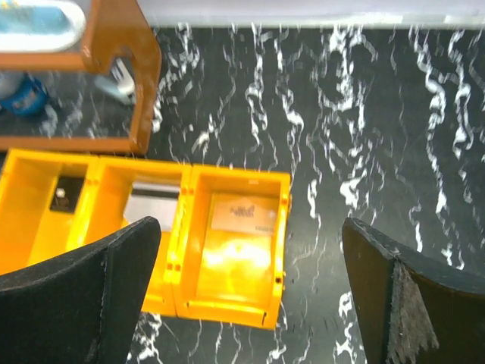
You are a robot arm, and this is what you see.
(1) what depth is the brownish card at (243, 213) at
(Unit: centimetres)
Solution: 45.3 centimetres
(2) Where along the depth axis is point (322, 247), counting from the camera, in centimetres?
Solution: 43.3 centimetres
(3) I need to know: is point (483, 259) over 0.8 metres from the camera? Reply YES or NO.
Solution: NO
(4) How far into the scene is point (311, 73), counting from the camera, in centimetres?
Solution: 51.4 centimetres
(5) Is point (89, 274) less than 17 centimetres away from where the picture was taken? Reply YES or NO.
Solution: YES
